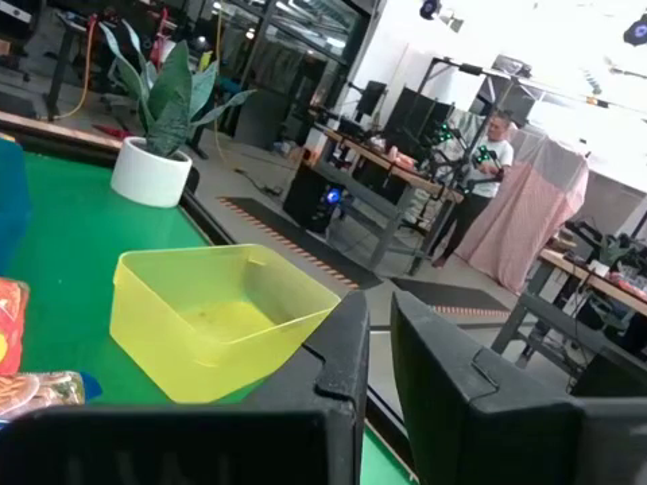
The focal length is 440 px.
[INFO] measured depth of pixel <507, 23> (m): 5.09
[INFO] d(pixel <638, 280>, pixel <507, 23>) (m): 3.73
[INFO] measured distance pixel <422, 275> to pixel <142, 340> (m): 4.00
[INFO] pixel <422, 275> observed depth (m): 4.20
